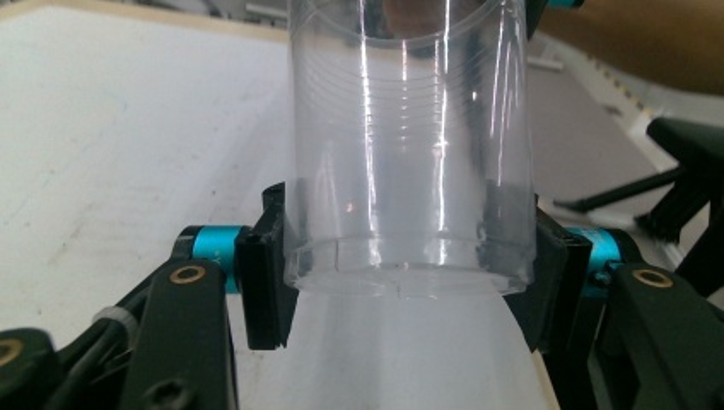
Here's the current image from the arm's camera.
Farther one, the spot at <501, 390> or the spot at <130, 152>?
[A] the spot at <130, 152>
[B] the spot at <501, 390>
[A] the spot at <130, 152>
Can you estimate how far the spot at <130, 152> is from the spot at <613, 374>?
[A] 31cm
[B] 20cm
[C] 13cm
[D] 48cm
[A] 31cm
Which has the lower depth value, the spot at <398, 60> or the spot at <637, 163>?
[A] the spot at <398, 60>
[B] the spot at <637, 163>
[A] the spot at <398, 60>
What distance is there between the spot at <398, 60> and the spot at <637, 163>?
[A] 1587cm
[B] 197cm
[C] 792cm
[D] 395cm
[B] 197cm
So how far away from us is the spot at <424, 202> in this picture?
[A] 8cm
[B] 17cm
[A] 8cm
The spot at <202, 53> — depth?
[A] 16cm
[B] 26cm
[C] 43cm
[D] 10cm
[C] 43cm
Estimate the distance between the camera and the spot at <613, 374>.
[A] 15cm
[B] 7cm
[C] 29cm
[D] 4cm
[B] 7cm
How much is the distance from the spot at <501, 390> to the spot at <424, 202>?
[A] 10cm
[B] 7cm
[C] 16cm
[C] 16cm
